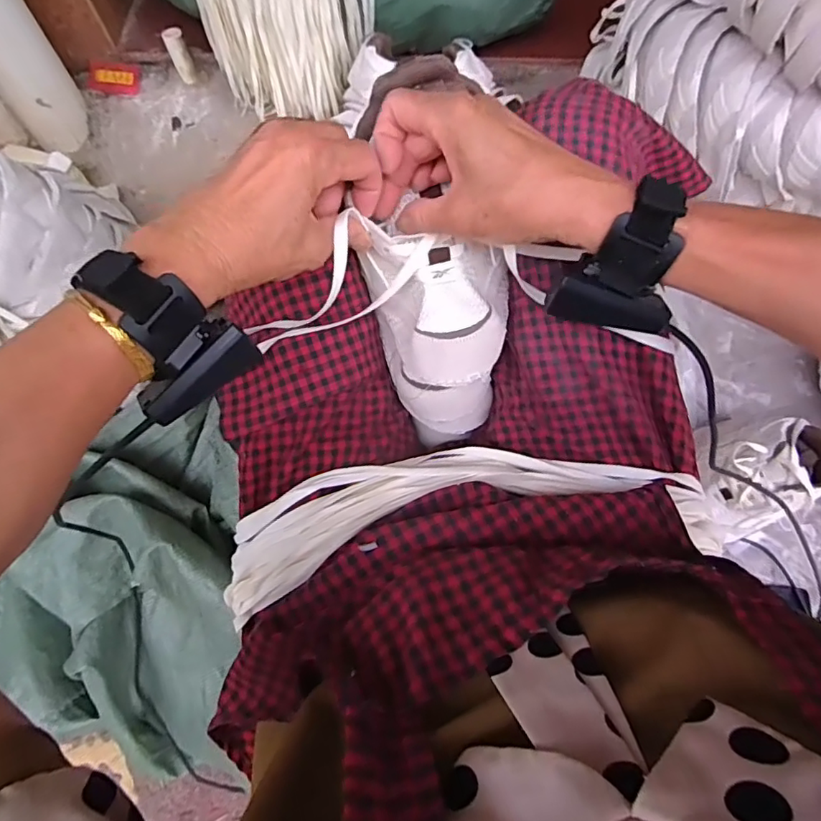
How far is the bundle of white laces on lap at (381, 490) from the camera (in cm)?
38.5
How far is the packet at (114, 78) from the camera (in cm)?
96.3
